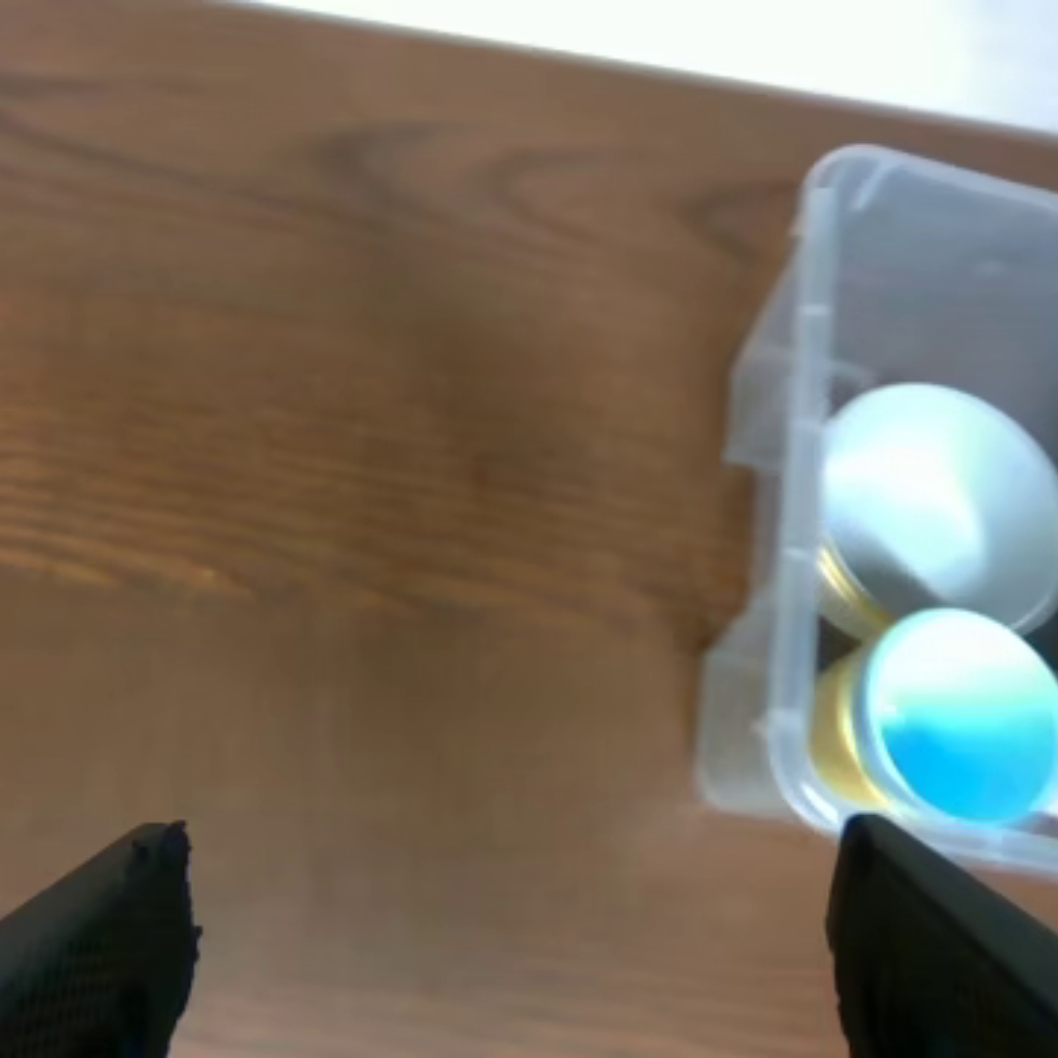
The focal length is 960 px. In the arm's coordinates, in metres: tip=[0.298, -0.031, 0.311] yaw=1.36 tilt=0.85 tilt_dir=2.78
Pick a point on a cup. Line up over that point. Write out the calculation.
Cup: at (938, 706)
Where the gripper would land: (352, 904)
Gap right in the picture ≈ 0.206 m
Gap up in the picture ≈ 0.069 m
Picture right, in the arm's axes = (cos(yaw), sin(yaw)) = (cos(1.36), sin(1.36)) = (0.209, 0.978)
Picture up, in the arm's axes = (-sin(yaw), cos(yaw)) = (-0.978, 0.209)
Move = gap right · picture right + gap up · picture up = 0.206 · (0.209, 0.978) + 0.069 · (-0.978, 0.209) = (-0.024, 0.216) m
Target = tip + move = (0.298, -0.031) + (-0.024, 0.216) = (0.274, 0.185) m
Length of the move = √((-0.024)² + 0.216²) = 0.217 m
Lined up before the move (within 0.02 m)? 0.217 ≥ 0.02, so no
